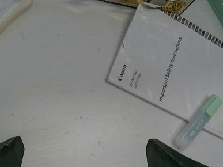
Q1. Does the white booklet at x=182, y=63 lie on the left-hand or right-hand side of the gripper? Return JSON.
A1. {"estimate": "right"}

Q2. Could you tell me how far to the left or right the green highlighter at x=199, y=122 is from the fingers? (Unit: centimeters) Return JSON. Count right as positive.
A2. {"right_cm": 17.9}

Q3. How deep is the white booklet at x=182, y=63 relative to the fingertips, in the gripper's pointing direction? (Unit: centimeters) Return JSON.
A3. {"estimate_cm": 24.9}

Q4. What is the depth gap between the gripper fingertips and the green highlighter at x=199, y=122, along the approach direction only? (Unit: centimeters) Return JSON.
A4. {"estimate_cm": 14.6}

